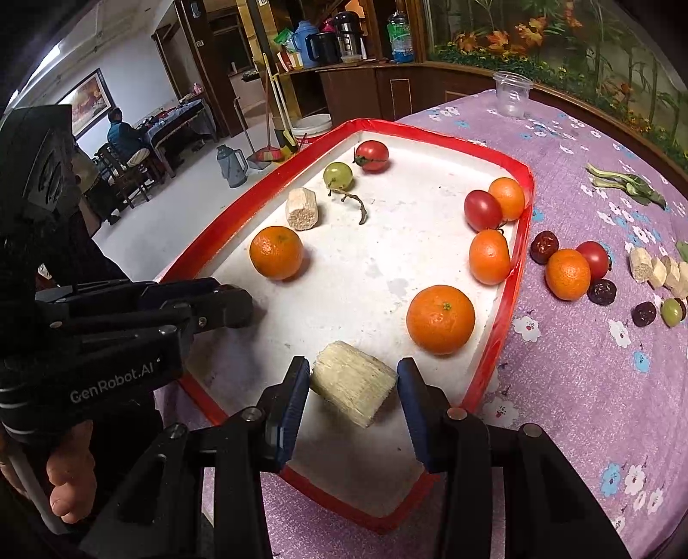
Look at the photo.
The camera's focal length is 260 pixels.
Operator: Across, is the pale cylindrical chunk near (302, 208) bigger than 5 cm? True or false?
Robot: false
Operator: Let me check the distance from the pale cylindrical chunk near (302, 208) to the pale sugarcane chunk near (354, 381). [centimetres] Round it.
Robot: 13 cm
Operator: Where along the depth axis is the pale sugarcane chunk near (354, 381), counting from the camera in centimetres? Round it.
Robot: 11 cm
